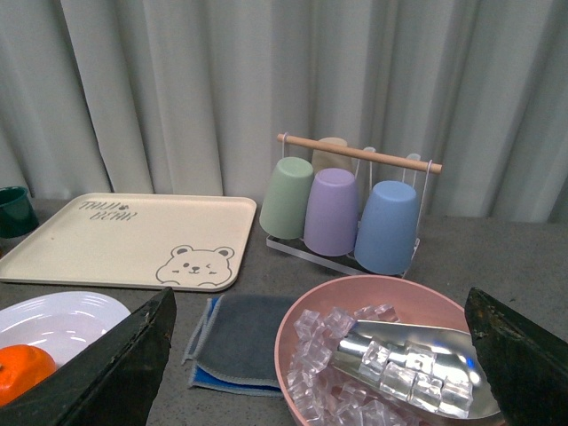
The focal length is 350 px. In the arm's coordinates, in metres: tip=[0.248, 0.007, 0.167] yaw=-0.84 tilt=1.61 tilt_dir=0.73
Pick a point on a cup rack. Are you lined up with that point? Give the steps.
Cup rack: at (355, 153)
Going straight down, the gripper lands: below the image
Error right in the image ≈ 0.093 m
Error up in the image ≈ 0.429 m
Image right, in the arm's axes = (cos(yaw), sin(yaw)) = (cos(-0.84), sin(-0.84)) = (0.667, -0.745)
Image up, in the arm's axes = (-sin(yaw), cos(yaw)) = (0.745, 0.667)
Move = error right × image right + error up × image up = 0.093 × (0.667, -0.745) + 0.429 × (0.745, 0.667) = (0.382, 0.217) m
Target = tip + move = (0.248, 0.007) + (0.382, 0.217) = (0.630, 0.224) m
Length of the move = √(0.382² + 0.217²) = 0.439 m
Lined up (within 0.02 m)? 0.439 ≥ 0.02, so no
